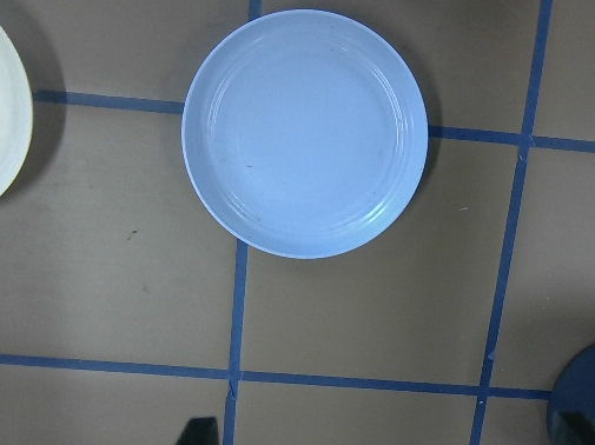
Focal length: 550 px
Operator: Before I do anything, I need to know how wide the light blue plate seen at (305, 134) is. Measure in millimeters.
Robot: The span of the light blue plate seen at (305, 134) from edge to edge is 203 mm.
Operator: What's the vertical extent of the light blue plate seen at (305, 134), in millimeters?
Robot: The light blue plate seen at (305, 134) stands 18 mm high.
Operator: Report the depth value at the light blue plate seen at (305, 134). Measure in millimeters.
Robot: The depth of the light blue plate seen at (305, 134) is 469 mm.
